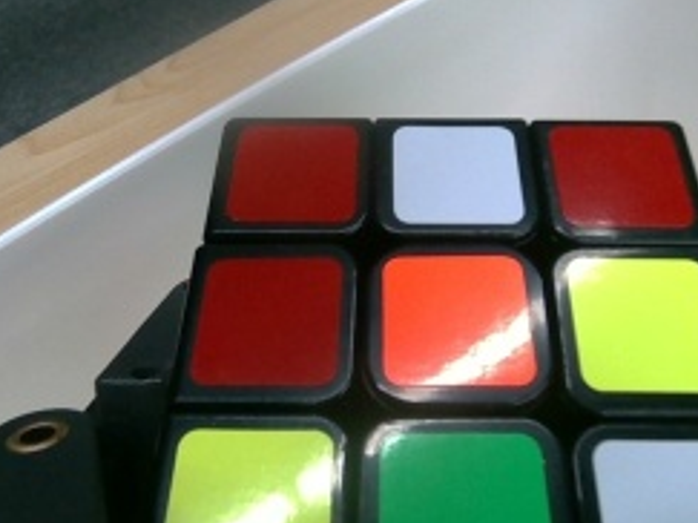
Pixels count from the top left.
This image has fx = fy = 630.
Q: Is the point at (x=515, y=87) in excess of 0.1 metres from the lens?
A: yes
